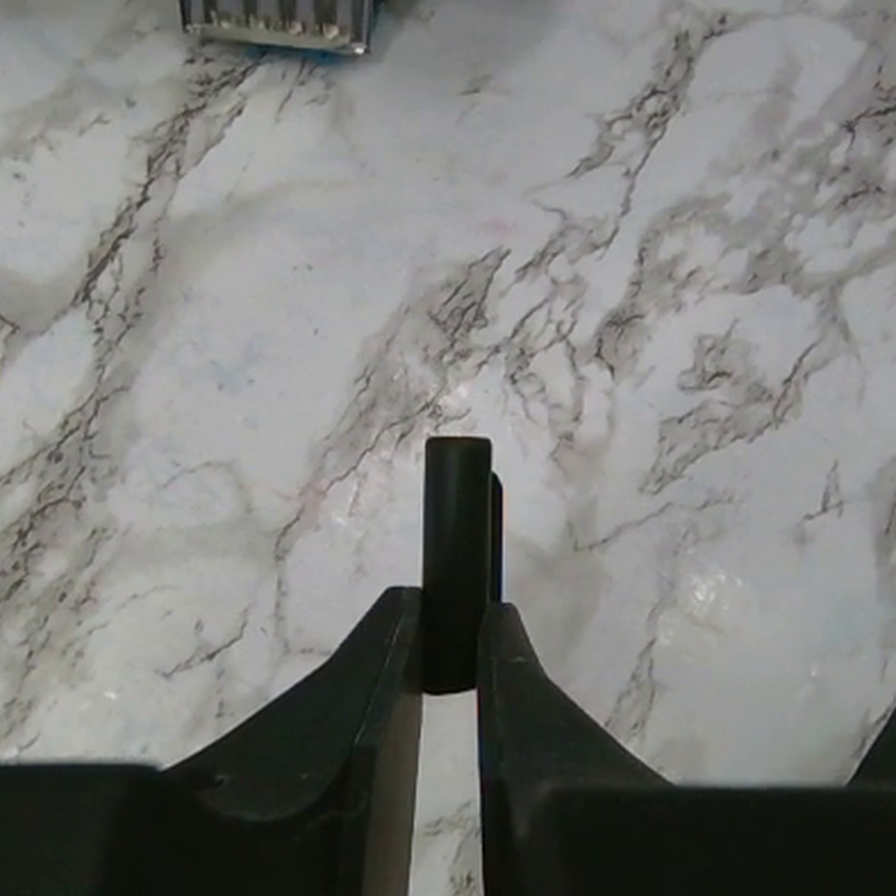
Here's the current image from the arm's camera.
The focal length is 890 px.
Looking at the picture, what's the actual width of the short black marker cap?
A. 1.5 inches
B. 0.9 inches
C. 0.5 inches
C. 0.5 inches
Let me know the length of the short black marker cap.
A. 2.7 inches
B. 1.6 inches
B. 1.6 inches
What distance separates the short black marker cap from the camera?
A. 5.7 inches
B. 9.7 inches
A. 5.7 inches
